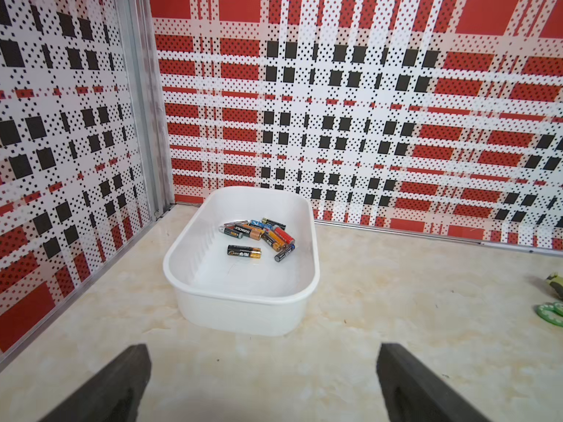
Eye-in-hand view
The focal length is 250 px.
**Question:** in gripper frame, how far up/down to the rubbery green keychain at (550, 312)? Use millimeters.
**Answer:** 157mm down

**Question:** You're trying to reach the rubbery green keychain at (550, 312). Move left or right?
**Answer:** Right

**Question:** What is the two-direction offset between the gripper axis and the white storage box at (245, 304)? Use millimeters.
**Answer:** 16mm left / 90mm down

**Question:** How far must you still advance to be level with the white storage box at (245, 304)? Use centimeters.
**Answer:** 11.5cm

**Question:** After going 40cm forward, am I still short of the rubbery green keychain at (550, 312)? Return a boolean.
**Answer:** False

